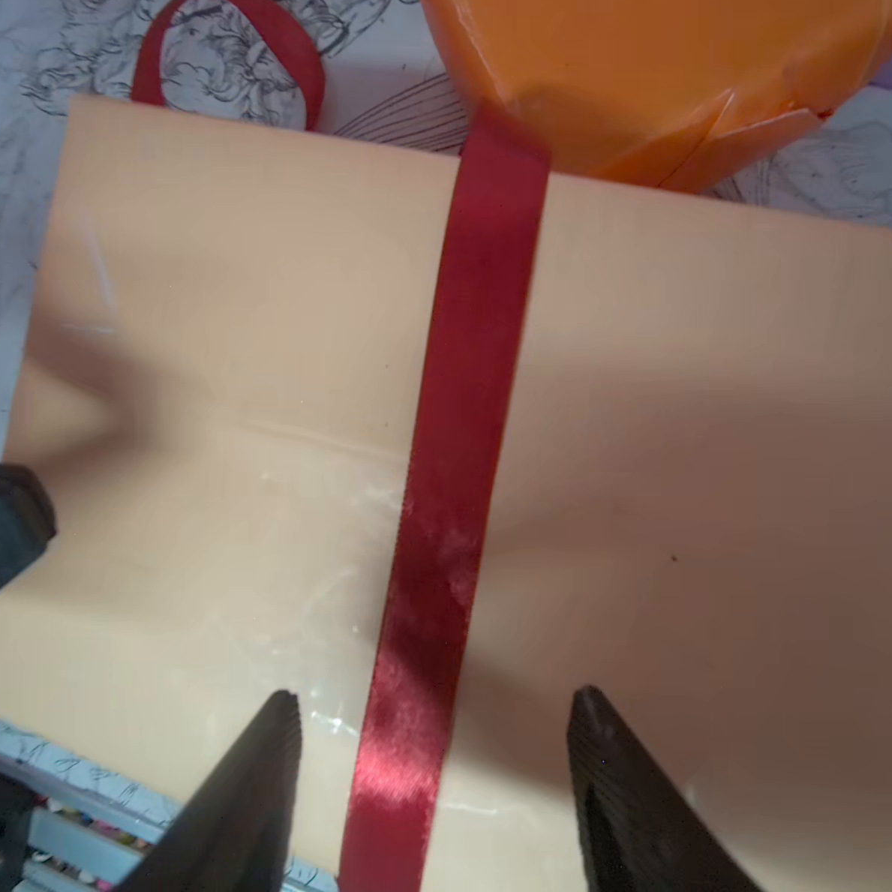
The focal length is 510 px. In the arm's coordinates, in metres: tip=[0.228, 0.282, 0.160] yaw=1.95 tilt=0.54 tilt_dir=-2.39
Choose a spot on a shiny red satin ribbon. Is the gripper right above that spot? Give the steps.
Shiny red satin ribbon: pixel (467, 428)
Where the gripper would land: (452, 679)
Offset right in the image: about 0.004 m
Offset up in the image: about 0.052 m
Image right, in the arm's axes = (cos(yaw), sin(yaw)) = (cos(1.95), sin(1.95)) = (-0.370, 0.929)
Image up, in the arm's axes = (-sin(yaw), cos(yaw)) = (-0.929, -0.370)
Move = offset right * image right + offset up * image up = 0.004 * (-0.370, 0.929) + 0.052 * (-0.929, -0.370) = (-0.050, -0.016) m
New position = tip + move = (0.228, 0.282) + (-0.050, -0.016) = (0.178, 0.266) m
Distance to move = sqrt((-0.050)^2 + (-0.016)^2) = 0.052 m
Lined up (within 0.02 m)? 0.052 >= 0.02, so no
